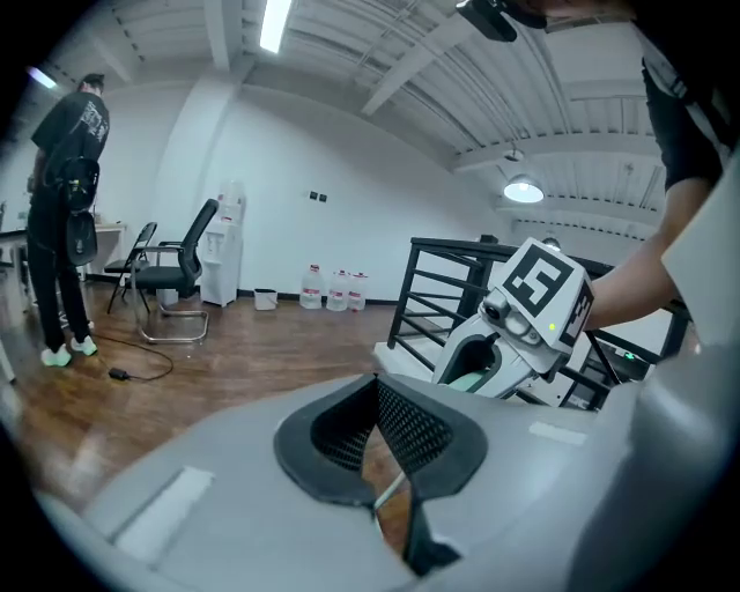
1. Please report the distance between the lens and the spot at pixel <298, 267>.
It's roughly 1.99 m from the lens.
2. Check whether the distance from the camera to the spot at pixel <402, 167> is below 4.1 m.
yes
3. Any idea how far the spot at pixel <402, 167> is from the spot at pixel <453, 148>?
approx 1.19 m
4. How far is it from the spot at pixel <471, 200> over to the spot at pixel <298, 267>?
Roughly 3.40 m in a straight line.
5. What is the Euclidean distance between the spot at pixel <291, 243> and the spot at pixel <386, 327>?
I'd say 1.45 m.
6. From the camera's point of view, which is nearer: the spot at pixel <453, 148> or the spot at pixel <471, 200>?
The spot at pixel <453, 148> is the nearer one.
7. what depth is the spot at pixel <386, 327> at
Approximately 1.90 m.
